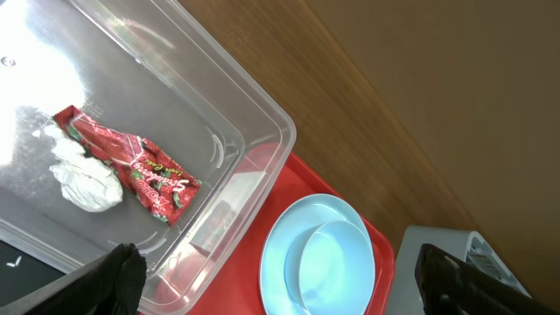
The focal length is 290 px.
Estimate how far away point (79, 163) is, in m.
0.228
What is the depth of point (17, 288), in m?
0.217
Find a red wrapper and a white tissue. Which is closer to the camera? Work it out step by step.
Red wrapper: at (158, 180), depth ≈ 27.2 cm
White tissue: at (92, 188), depth ≈ 22.4 cm
Depths: 22.4 < 27.2
Closer: white tissue
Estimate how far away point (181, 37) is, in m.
0.242
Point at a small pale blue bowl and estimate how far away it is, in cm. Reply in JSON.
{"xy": [329, 268], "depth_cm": 38.3}
